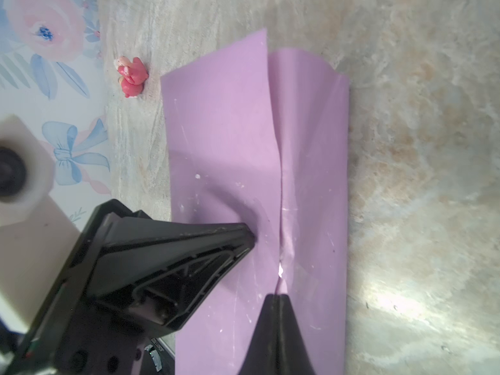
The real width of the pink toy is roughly 45 mm.
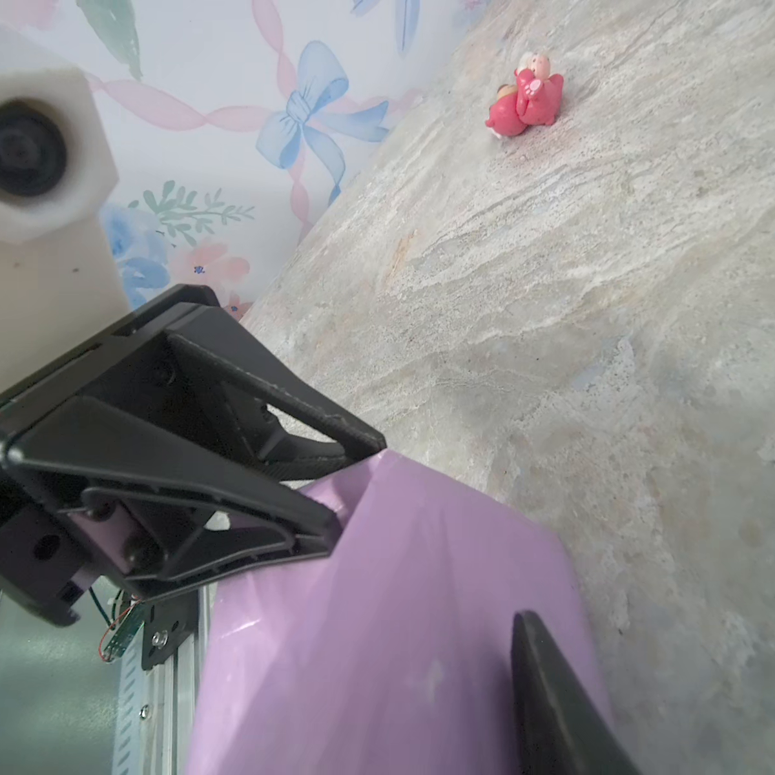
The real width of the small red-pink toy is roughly 47 mm.
